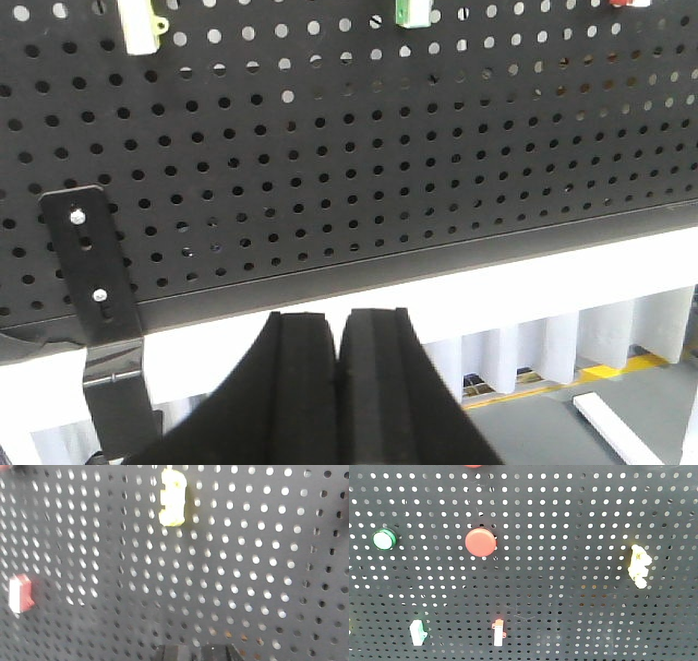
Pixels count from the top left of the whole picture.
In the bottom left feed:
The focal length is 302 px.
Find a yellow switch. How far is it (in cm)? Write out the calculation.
Location: (171, 497)
Edges: (170, 527), (174, 470)
Span in the image = √((174 - 170)² + (527 - 470)²) = 57 px
True span ≈ 5.3 cm
Depth = focal length · true span / span in the image = 302 · 5.3 / 57 = 28.1 cm
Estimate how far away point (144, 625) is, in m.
0.336
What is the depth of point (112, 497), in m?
0.324
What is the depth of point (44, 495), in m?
0.349
